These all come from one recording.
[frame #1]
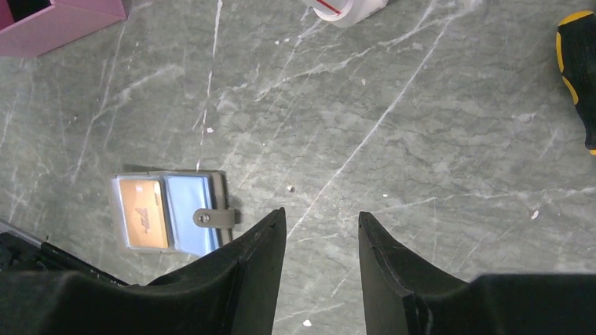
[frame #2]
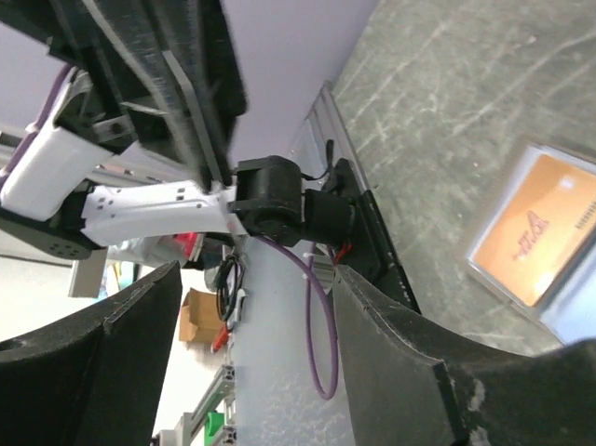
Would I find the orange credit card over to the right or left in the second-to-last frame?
Left

